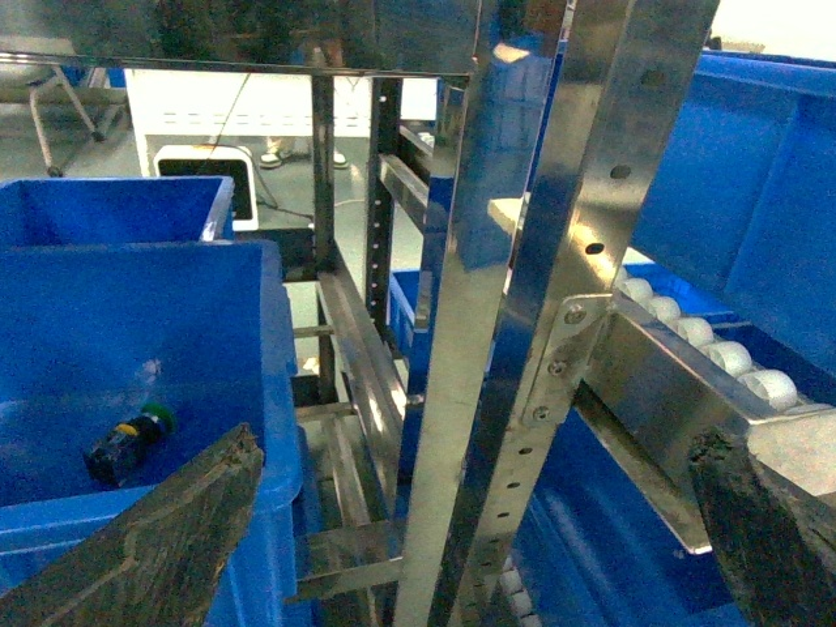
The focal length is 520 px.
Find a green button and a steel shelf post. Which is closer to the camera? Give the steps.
Green button: at (128, 446), depth ≈ 47.9 cm
Steel shelf post: at (523, 328), depth ≈ 37.0 cm
Compare the depths: 37.0 < 47.9
Answer: steel shelf post
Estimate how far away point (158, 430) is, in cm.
51.3
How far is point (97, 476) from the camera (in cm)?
47.4
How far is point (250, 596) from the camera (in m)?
0.310
